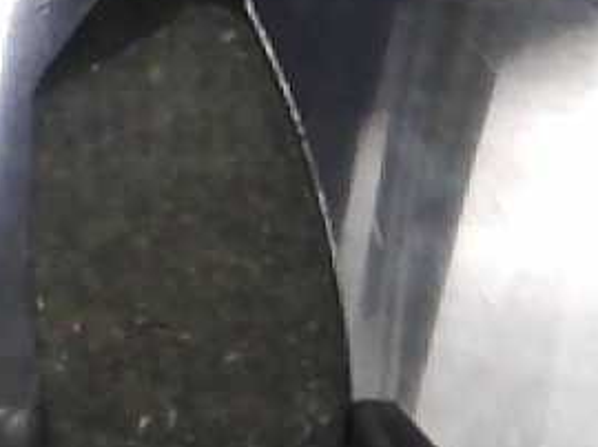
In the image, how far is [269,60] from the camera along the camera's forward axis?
0.399 feet

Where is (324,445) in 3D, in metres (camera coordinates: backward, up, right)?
(-0.123, -0.025, 0.003)

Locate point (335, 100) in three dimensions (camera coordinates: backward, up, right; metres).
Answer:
(-0.227, 0.025, 0.007)

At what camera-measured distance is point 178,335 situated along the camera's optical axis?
12.0cm

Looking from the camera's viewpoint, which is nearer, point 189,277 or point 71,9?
point 189,277

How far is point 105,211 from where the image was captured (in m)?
0.119

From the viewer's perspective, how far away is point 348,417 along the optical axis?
118mm

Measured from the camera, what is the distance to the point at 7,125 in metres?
0.226

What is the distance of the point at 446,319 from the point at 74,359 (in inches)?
4.63

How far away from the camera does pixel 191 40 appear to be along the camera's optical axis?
120 millimetres

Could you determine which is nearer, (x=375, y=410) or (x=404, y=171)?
(x=375, y=410)

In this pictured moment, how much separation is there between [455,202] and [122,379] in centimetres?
11.9

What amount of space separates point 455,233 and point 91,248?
0.390 ft

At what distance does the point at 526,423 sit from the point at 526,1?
8.5 cm

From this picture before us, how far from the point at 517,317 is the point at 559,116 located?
1.63 inches

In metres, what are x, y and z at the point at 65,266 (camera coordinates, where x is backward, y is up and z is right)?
(-0.119, -0.005, -0.026)

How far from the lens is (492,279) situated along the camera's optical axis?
225 mm

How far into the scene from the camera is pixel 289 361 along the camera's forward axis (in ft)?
0.401

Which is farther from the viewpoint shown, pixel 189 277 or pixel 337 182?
pixel 337 182

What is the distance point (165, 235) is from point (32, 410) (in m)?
0.024

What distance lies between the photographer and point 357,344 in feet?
0.734
